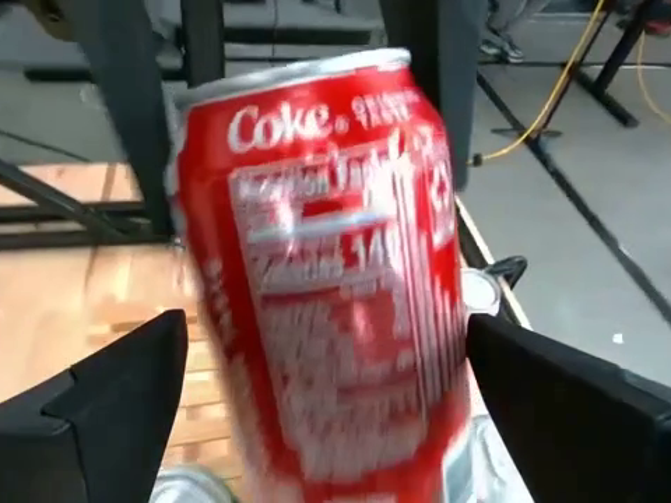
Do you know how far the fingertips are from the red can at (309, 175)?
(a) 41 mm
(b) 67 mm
(a) 41 mm
